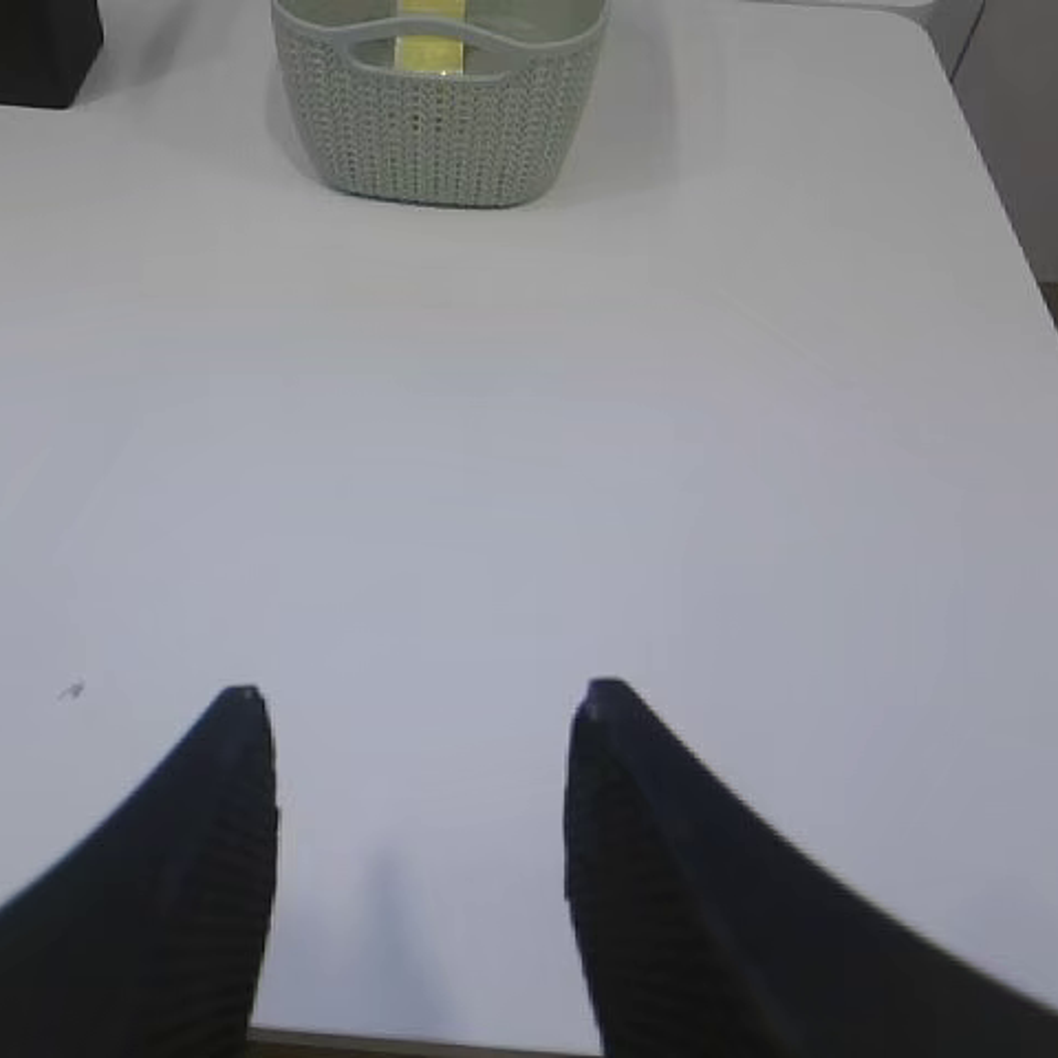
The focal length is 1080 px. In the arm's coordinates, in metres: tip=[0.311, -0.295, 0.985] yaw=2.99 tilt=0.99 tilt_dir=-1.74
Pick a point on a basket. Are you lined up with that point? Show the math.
Basket: pixel (477, 137)
Where the gripper would land if lowered vertically: (378, 995)
Offset right in the picture ≈ 0.043 m
Offset up in the picture ≈ 0.355 m
Picture right, in the arm's axes = (cos(yaw), sin(yaw)) = (cos(2.99), sin(2.99)) = (-0.989, 0.151)
Picture up, in the arm's axes = (-sin(yaw), cos(yaw)) = (-0.151, -0.989)
Move = offset right × picture right + offset up × picture up = 0.043 × (-0.989, 0.151) + 0.355 × (-0.151, -0.989) = (-0.096, -0.345) m
Target = tip + move = (0.311, -0.295) + (-0.096, -0.345) = (0.215, -0.640) m
Length of the move = √((-0.096)² + (-0.345)²) = 0.358 m
Lined up (within 0.02 m)? 0.358 ≥ 0.02, so no
